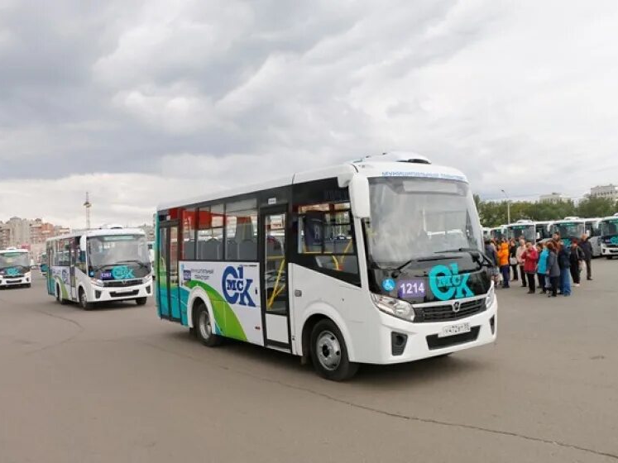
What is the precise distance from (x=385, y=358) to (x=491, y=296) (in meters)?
2.09

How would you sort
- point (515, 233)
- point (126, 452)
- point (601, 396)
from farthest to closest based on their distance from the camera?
point (515, 233), point (601, 396), point (126, 452)

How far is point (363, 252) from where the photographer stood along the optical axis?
6.89 meters

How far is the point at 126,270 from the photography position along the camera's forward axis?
1925 cm

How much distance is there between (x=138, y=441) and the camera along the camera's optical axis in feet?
18.1

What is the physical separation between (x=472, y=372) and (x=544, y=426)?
7.42 feet

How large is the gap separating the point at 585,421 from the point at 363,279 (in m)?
2.79

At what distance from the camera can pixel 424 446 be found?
4970 millimetres

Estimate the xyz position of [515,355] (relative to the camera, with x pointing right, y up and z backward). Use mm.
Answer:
(3151, -1892, -8534)

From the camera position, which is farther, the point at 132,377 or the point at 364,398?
the point at 132,377

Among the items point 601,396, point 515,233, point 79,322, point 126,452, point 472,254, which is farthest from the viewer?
point 515,233

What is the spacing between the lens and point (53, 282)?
941 inches

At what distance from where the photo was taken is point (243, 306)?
9.23 metres

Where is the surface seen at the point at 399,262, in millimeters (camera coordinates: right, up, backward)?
(1112, -383, -6891)

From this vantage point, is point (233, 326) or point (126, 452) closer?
point (126, 452)

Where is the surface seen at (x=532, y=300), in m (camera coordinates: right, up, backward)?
(6.33, -1.96, -15.81)

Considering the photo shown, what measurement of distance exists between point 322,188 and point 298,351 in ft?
7.77

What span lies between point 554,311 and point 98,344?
10.4m

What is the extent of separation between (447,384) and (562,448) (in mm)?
2332

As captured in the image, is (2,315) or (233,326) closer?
(233,326)

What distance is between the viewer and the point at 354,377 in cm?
755

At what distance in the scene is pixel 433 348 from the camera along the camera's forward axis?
22.9 ft

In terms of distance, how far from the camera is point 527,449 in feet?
15.6
